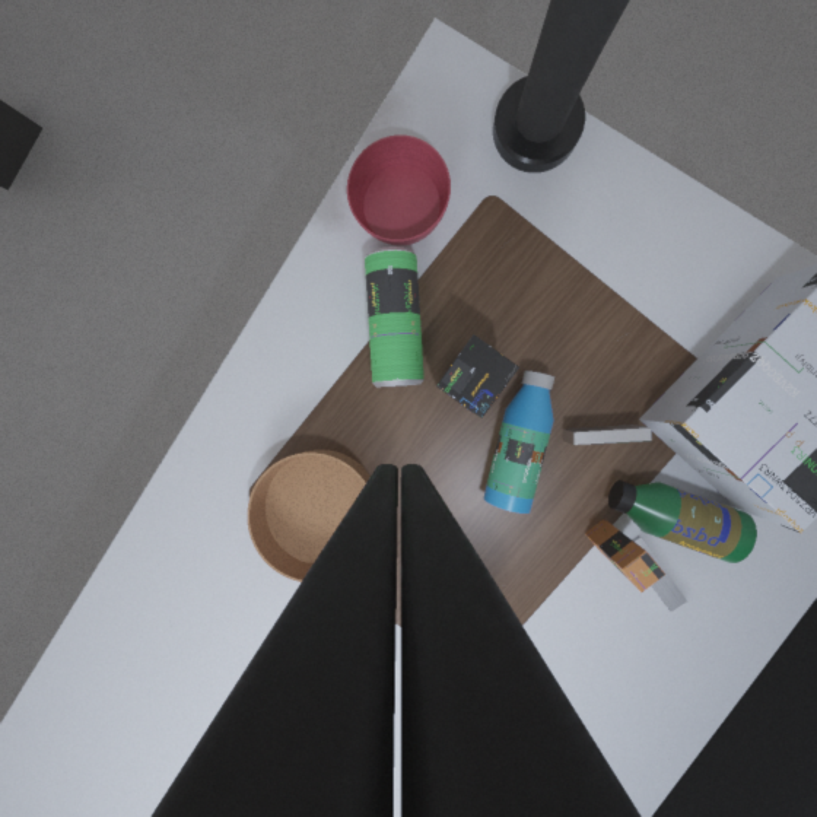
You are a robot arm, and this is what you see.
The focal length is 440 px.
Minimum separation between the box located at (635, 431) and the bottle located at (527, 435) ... 0.02 m
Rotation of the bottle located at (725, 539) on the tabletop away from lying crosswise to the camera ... 19°
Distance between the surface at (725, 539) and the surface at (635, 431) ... 0.13 m
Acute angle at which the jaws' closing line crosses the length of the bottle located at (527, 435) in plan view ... 77°
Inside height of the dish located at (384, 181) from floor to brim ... 0.04 m
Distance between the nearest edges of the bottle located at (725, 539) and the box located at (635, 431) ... 0.04 m
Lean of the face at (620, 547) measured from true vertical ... 0°
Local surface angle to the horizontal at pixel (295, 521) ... 0°
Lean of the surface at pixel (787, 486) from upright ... 90°
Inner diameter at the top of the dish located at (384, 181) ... 0.10 m
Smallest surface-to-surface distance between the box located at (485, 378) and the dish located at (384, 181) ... 0.11 m
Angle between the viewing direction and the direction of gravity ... 4°
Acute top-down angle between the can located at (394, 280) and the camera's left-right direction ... 86°
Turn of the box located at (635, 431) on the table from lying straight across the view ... 4°
